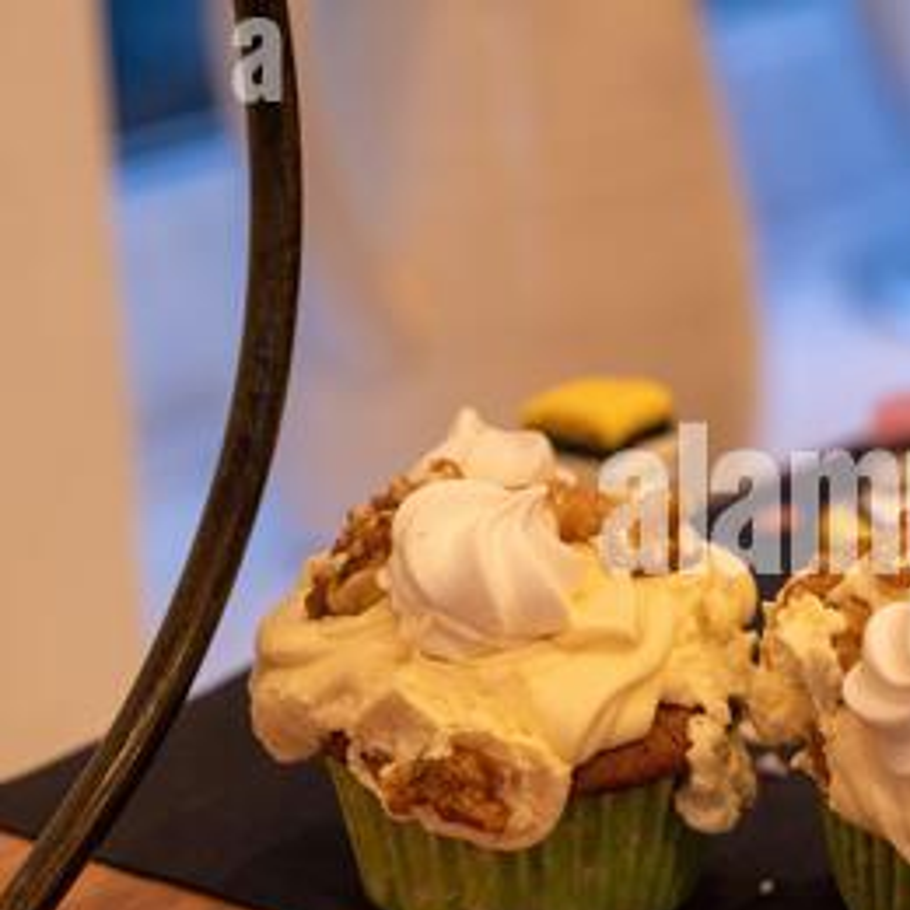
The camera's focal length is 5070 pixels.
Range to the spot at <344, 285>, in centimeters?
119.7 cm.
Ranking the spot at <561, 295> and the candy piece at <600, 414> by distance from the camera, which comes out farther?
The spot at <561, 295>.
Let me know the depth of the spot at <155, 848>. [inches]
31.4 in.
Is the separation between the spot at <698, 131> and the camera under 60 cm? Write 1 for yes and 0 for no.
0
